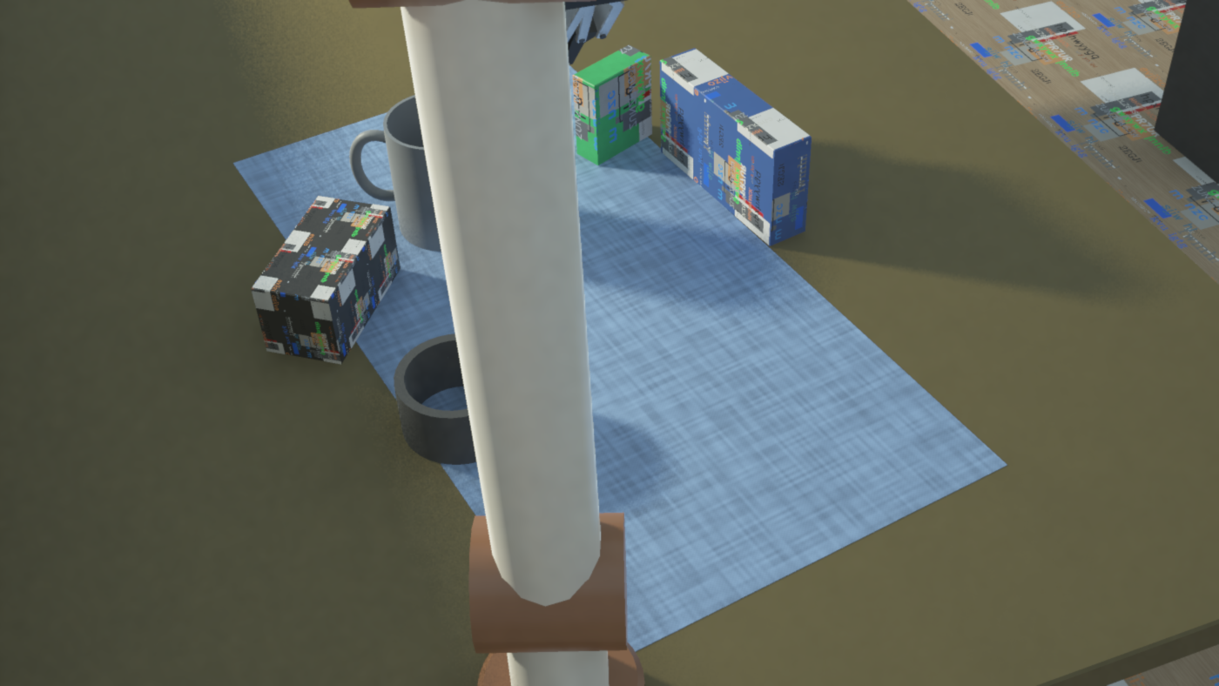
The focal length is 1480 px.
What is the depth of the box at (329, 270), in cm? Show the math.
Actual size ~ 14.3 cm
Opposite edges: (279, 353), (371, 204)
Size in pixels = sqrt((371 - 279)**2 + (353 - 204)**2) = 175 px
Distance = focal length * actual size / size in pixels = 1480 * 14.3 / 175 = 120.9 cm
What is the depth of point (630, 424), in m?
1.104
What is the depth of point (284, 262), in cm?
115.7
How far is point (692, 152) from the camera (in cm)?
131.4
